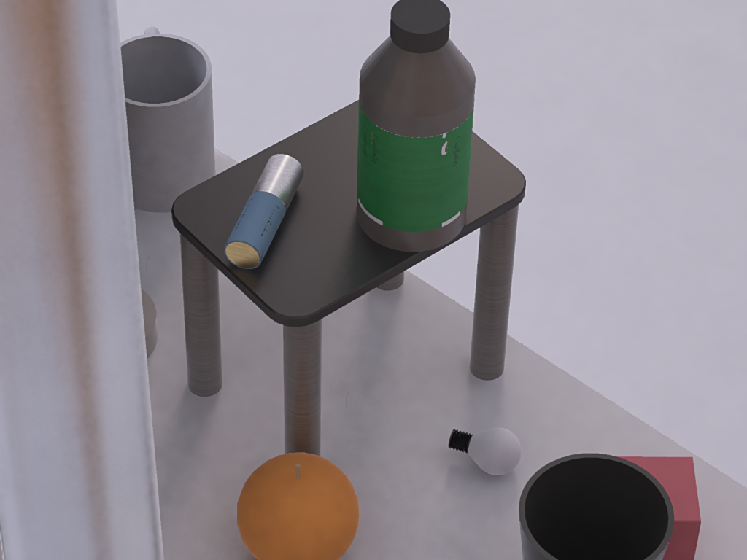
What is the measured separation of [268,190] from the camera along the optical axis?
1.288m

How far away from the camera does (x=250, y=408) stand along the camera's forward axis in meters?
1.407

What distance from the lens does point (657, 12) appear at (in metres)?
2.767

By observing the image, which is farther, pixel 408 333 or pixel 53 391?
pixel 408 333

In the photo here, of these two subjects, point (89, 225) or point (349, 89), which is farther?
point (349, 89)

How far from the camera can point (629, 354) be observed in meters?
2.399

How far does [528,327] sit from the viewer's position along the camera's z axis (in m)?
2.422

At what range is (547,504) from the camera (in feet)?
4.153

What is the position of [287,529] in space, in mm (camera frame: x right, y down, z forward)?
(-46, 133, 1282)

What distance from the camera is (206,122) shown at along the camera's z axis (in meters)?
1.487

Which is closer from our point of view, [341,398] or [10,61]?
[10,61]

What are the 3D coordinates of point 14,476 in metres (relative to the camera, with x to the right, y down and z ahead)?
(-0.127, 0.070, 0.853)

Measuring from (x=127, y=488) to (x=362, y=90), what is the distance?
0.415 metres

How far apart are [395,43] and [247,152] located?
1387 mm

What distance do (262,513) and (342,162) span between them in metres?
0.200

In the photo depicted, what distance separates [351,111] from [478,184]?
9.1cm

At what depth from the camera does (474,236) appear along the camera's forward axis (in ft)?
8.232
